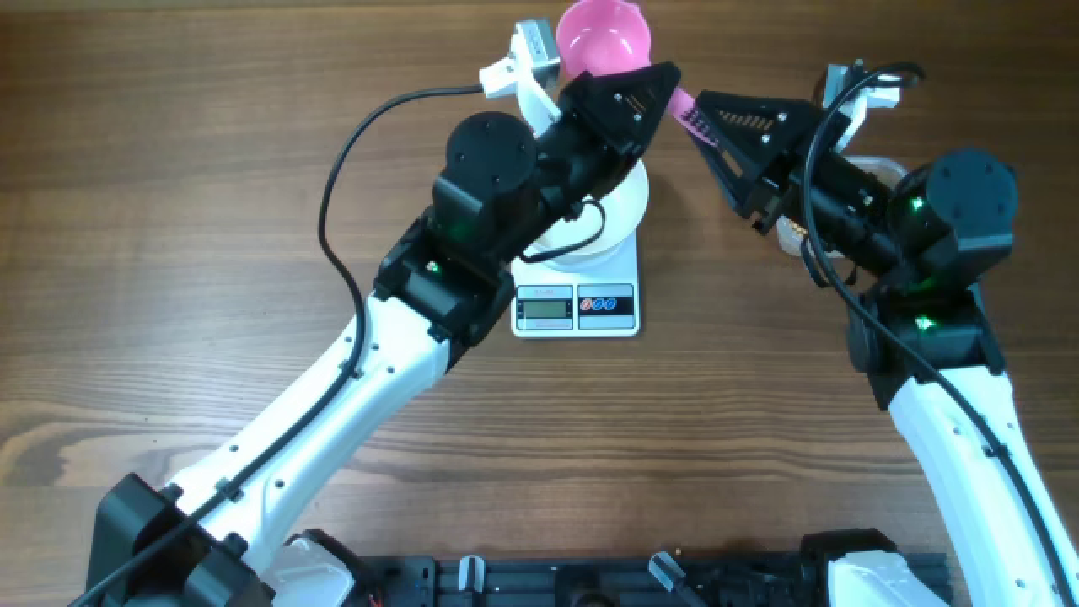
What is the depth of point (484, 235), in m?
0.49
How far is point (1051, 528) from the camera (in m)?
0.44
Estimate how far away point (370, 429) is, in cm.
48.4
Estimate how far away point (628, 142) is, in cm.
52.5
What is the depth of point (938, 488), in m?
0.49
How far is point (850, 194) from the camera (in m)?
0.54
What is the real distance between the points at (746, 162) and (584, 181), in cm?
11.6
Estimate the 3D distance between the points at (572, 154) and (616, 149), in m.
0.03
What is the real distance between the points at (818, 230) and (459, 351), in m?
0.28
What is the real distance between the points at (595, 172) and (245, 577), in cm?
34.2
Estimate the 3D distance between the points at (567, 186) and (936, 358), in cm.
27.1
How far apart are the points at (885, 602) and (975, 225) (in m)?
0.31
